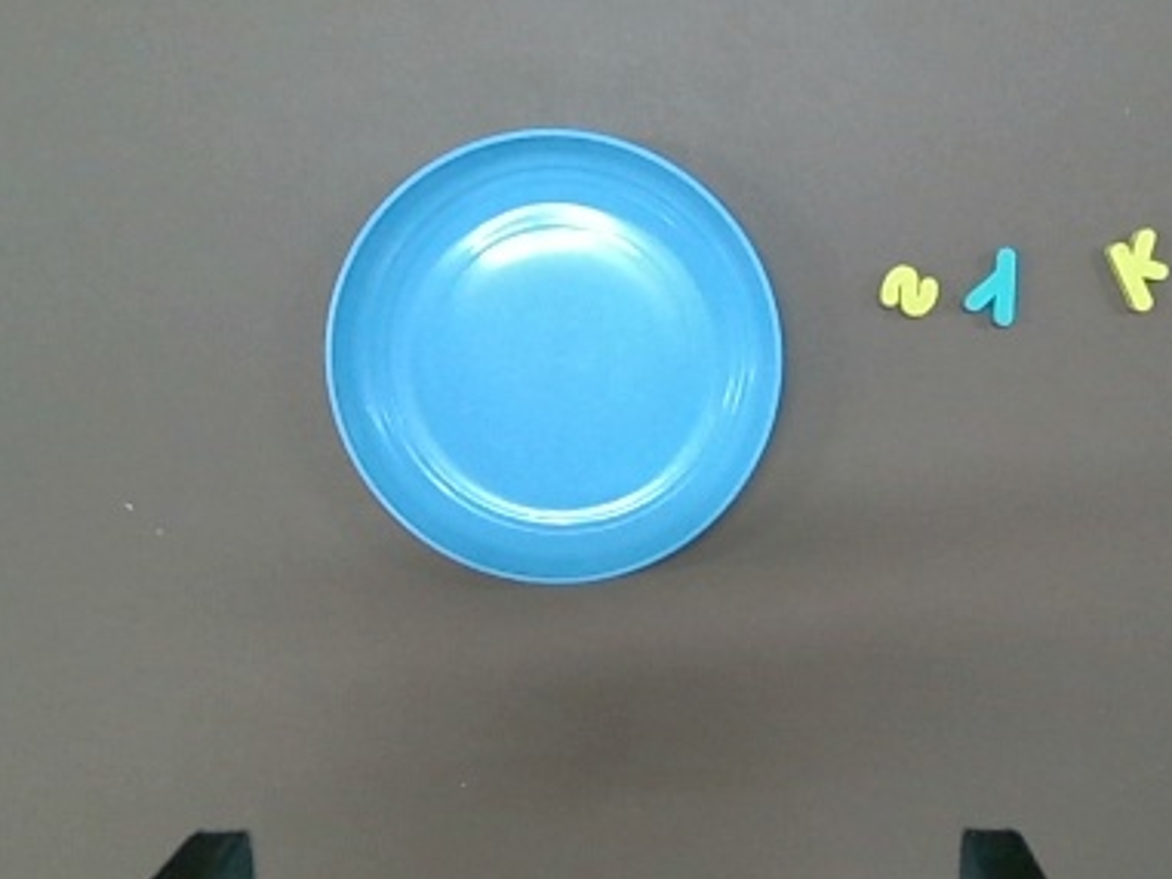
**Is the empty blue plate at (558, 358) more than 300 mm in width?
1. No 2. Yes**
1. No

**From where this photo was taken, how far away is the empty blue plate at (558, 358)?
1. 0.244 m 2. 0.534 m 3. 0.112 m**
2. 0.534 m

